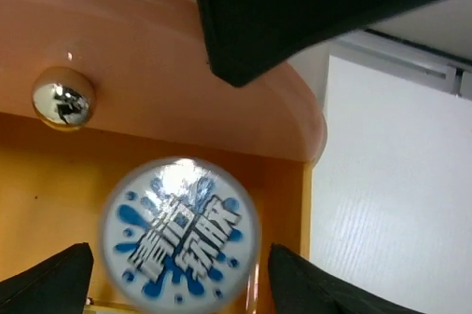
Is the pulled-out orange drawer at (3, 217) sitting left or right of the fingertips? Answer in a sentence.
=> The pulled-out orange drawer is positioned to the gripper's left.
How big is the gap between the gripper tips and the small shiny knob? Reply in plain English.
=> Distance from the fingertips to the small shiny knob: 7.2 centimeters.
Figure out the distance from the fingertips to the round blue-and-white cylinder. Answer in a sentence.
=> The round blue-and-white cylinder lies roughly 1.8 centimeters from the fingertips.
Suppose you drive the end effector forward by 10 centimeters. Would you still come up short of the pulled-out orange drawer?
=> no
